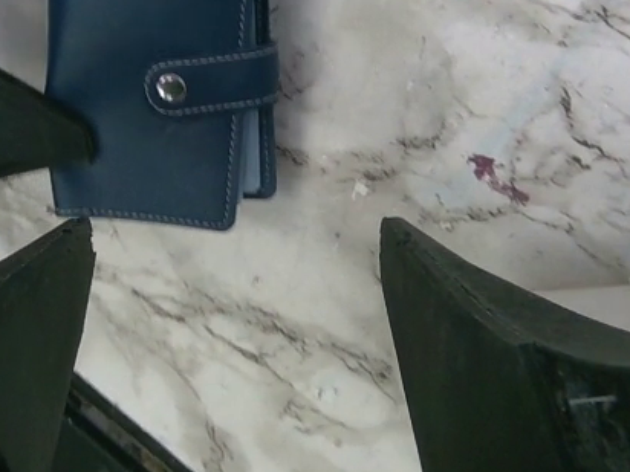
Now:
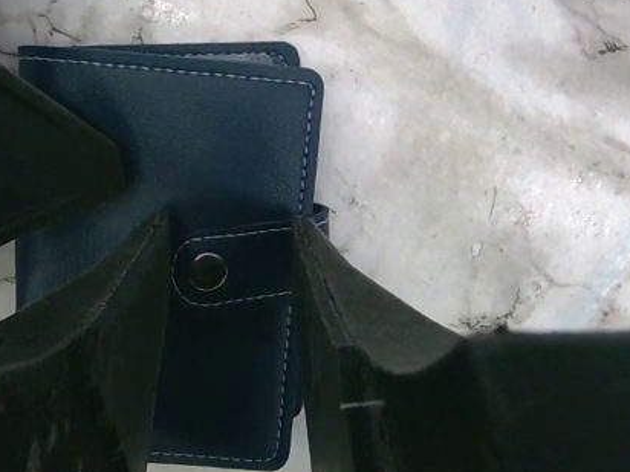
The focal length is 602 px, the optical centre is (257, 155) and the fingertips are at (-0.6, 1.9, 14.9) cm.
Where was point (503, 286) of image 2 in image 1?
[431, 115]
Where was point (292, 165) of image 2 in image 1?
[233, 10]
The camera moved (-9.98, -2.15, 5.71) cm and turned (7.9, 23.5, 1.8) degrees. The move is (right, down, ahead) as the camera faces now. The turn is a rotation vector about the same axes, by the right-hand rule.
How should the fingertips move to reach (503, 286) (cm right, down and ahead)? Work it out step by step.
Match in image 1: (431, 115)
Lens distortion: small
Corrected for the turn = (431, 115) rotated by (-7.9, -23.5, -1.8) degrees = (179, 198)
Disparity in x = 179 - 503 = -324 px
Pixels from centre = 179 - 257 = -78 px
Depth = (focal length * move right - pixels from centre * move ahead) / disparity = (602 * (-9.98) - (-78) * 5.71) / (-324) = (-6007.96 - (-445.38)) / (-324) = -5562.58 / (-324) = 17.2 cm
Right of the camera = (x - centre x) * depth / focal length = (503 - 257) * 17.2 / 602 = 7.0 cm
Down from the camera = (y - centre y) * depth / focal length = (286 - 155) * 17.2 / 602 = 3.7 cm
Offset = (right, down, depth) - fingertips = (7.0, 3.7, 17.2) - (-0.6, 1.9, 14.9) = (7.6, 1.8, 2.3) cm
Between the fingers? no
